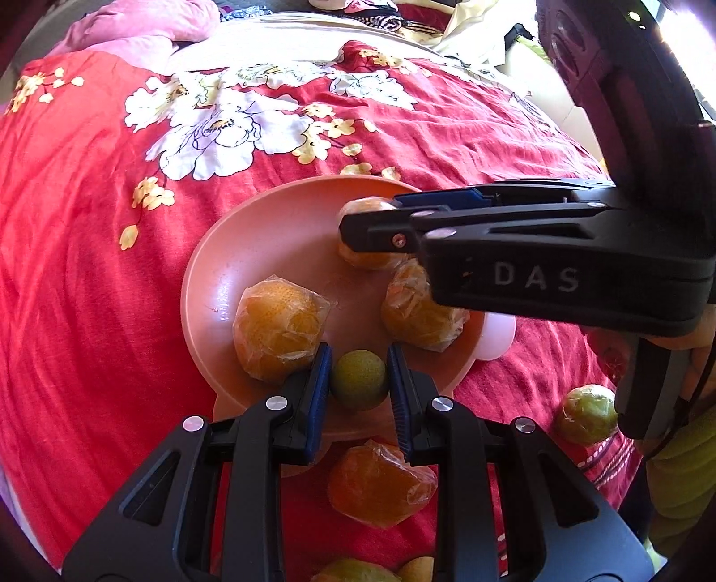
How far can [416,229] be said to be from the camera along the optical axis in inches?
3.49

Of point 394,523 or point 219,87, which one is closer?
point 394,523

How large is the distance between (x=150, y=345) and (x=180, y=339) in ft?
0.059

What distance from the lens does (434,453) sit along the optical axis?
6.3 centimetres

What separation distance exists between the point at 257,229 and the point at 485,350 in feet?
0.432

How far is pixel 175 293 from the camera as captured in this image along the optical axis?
0.117m

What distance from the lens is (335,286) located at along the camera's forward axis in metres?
0.142

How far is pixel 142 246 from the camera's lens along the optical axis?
0.124 metres

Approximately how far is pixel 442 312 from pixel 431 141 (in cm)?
17.5

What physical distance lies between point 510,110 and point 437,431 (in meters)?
0.486

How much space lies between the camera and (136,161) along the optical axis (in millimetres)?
160

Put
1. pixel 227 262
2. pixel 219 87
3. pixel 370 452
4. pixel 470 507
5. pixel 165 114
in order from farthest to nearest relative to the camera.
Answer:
pixel 219 87 > pixel 165 114 > pixel 227 262 > pixel 370 452 > pixel 470 507

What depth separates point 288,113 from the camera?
211mm

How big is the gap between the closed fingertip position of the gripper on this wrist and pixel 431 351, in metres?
0.037

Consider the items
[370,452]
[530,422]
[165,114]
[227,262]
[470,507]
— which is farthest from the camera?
[165,114]

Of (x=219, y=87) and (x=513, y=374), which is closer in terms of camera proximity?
(x=513, y=374)

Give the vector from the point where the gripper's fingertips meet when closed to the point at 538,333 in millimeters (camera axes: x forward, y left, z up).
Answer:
(12, -111, 6)

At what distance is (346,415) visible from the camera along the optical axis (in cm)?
10.8

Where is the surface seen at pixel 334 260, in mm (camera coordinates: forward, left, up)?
(147, 12, 14)

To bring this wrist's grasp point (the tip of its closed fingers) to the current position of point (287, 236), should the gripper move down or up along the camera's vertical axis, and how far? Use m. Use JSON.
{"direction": "up", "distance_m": 0.062}

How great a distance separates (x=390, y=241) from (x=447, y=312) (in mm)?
42

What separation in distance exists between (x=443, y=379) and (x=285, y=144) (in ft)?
0.618

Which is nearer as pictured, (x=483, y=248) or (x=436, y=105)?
(x=483, y=248)

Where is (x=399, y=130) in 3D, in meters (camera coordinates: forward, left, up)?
(0.213, -0.037, 0.137)

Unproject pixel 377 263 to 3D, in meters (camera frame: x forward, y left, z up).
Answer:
(0.139, -0.010, 0.012)

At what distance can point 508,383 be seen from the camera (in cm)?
12.8

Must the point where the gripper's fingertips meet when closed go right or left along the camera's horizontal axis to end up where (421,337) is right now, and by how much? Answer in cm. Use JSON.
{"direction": "right", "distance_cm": 2.9}
